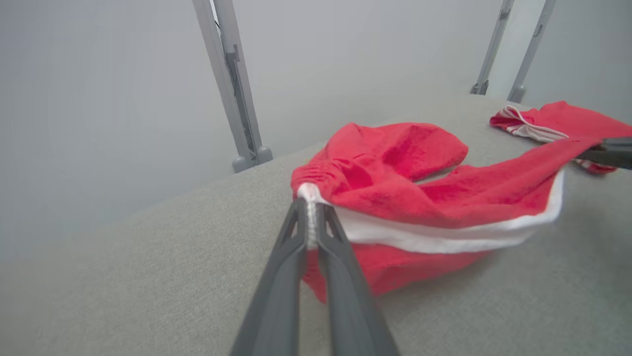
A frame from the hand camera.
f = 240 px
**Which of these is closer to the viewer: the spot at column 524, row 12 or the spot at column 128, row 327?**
The spot at column 128, row 327.

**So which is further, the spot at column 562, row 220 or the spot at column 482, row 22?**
The spot at column 482, row 22.

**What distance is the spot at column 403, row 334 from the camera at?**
185 millimeters.

